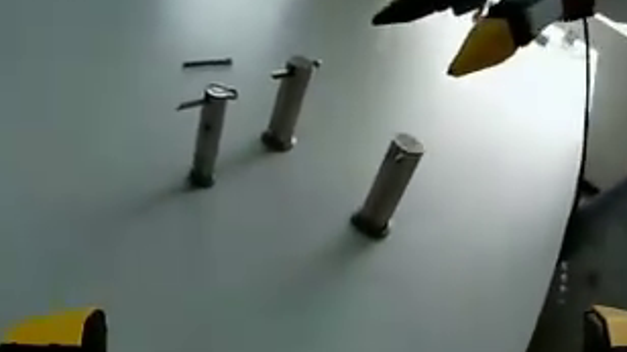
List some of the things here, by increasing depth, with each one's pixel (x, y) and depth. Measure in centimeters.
1. small metal rod: [212, 106], 22.3 cm
2. metal cylinder: [404, 153], 23.4 cm
3. metal cylinder: [294, 80], 28.3 cm

